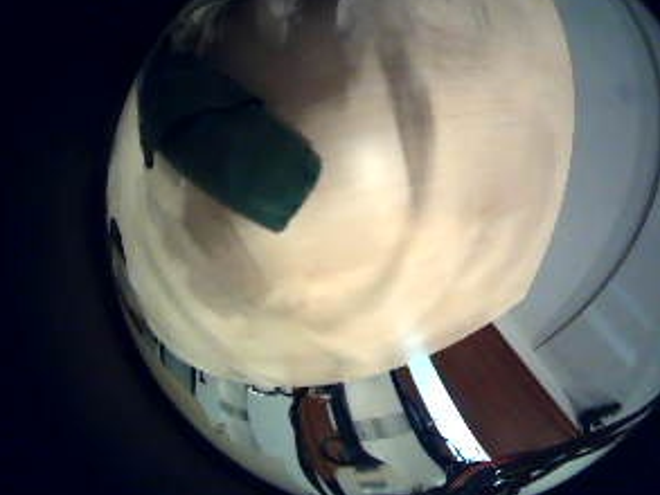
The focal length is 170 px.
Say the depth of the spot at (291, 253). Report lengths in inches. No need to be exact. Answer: 4 in
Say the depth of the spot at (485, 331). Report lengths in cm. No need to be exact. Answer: 84 cm
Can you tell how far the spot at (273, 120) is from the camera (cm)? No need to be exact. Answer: 5 cm
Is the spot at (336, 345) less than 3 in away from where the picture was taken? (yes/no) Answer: no
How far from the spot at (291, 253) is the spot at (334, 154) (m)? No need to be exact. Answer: 0.05 m
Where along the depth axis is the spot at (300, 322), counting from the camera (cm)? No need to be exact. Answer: 14 cm
